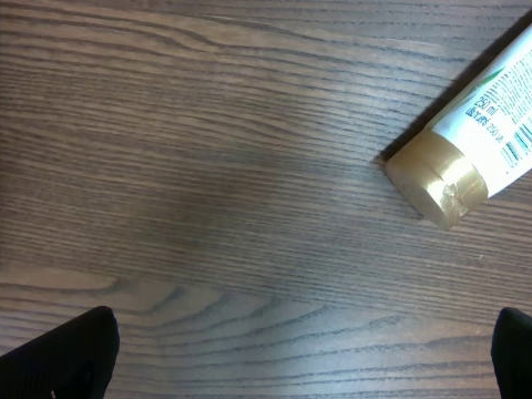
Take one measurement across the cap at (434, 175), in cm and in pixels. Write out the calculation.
Actual span ≈ 4.5 cm
Edge pixels: (405, 146), (469, 211)
Span in the image = √((469 − 405)² + (211 − 146)²) = 91 px
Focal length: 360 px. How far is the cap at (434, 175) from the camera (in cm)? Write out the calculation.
Depth = focal length × actual span ÷ span in the image = 360 × 4.5 ÷ 91 = 17.8 cm
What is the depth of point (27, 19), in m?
0.208
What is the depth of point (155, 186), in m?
0.222
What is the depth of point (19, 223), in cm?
22.9
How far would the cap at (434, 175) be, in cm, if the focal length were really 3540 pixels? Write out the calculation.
Depth = focal length × actual span ÷ span in the image = 3540 × 4.5 ÷ 91 = 175.1 cm
